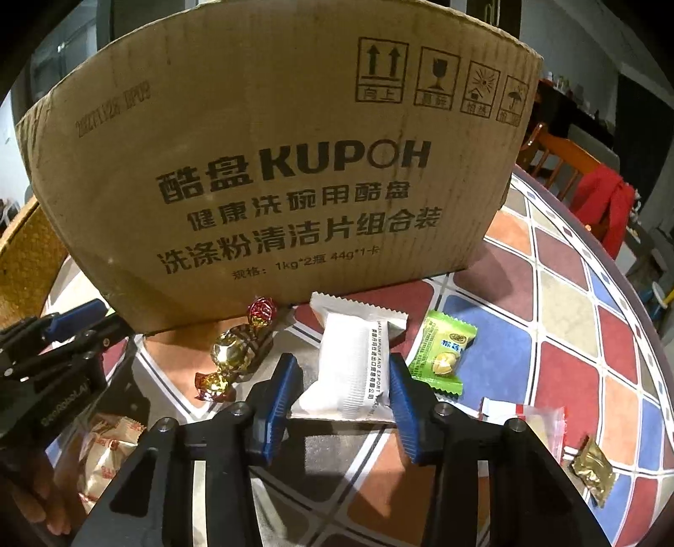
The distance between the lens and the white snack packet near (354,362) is 4 inches.
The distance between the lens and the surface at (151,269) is 4 inches.
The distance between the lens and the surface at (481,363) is 5 inches.
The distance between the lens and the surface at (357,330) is 5 inches.
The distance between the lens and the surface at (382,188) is 4 inches.
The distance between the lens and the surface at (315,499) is 4 inches.
